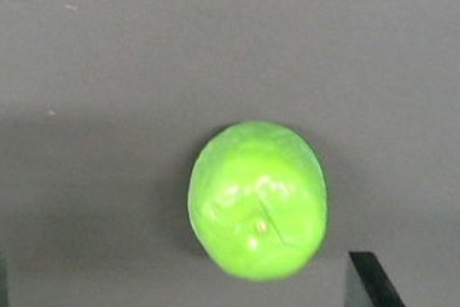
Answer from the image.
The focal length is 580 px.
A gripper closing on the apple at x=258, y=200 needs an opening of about 6.6 centimetres.
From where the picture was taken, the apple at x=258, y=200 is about 25.9 centimetres away.
